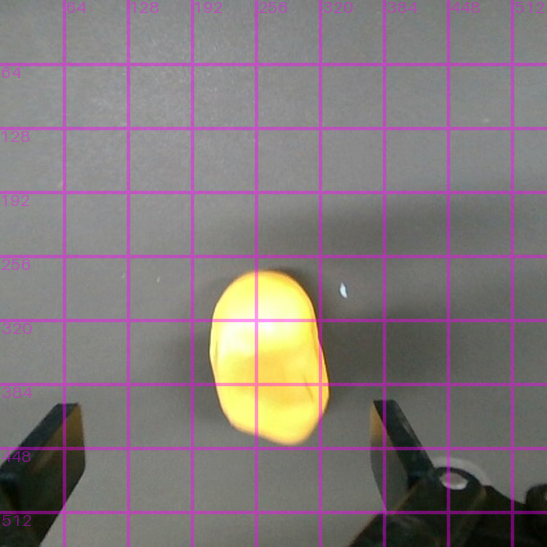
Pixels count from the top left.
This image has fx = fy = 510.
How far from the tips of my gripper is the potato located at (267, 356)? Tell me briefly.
Around 3.5 inches, I'd say.
